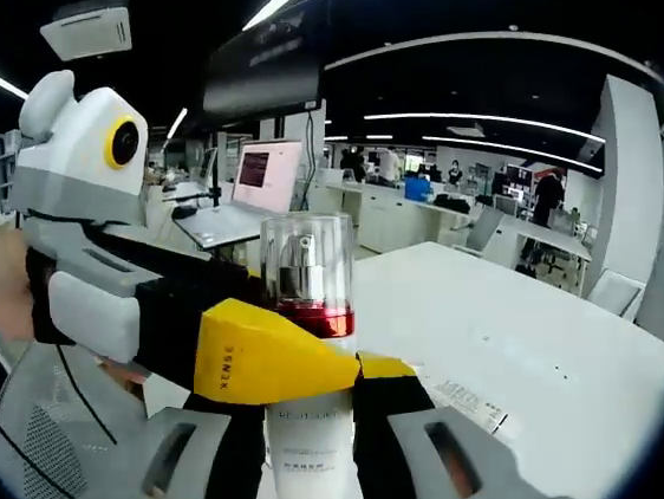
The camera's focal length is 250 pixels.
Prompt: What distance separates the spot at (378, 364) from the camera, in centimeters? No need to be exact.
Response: 9 centimeters.

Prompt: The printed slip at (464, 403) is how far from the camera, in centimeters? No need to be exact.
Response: 27 centimeters.

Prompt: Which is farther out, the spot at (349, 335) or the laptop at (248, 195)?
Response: The laptop at (248, 195).

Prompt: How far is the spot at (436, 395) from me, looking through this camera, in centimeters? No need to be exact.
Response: 31 centimeters.

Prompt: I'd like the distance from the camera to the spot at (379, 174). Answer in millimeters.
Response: 5131 millimeters.

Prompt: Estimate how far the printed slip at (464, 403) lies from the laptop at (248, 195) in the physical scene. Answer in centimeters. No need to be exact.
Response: 82 centimeters.

